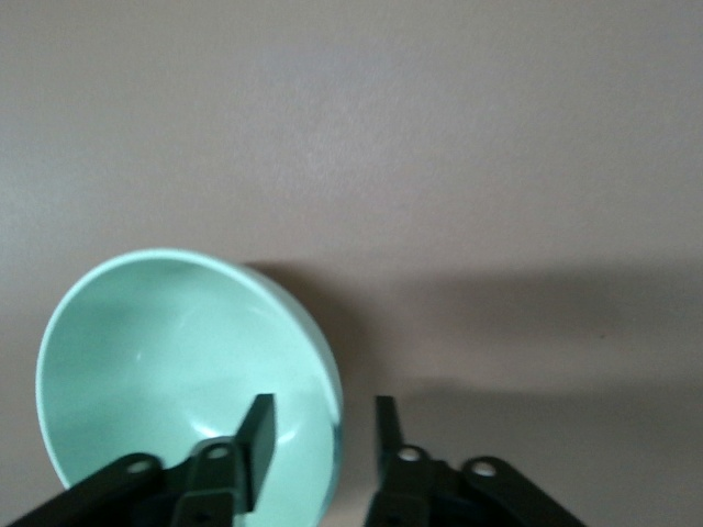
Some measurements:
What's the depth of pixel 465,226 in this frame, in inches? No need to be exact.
7 in.

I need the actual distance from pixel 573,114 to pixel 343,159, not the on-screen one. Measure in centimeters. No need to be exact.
10 cm.

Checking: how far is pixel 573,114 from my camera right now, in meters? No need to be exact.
0.17 m.

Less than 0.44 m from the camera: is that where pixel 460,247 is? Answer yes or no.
Yes.

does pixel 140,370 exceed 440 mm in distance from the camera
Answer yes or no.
No.

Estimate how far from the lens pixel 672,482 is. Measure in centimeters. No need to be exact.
18 cm.

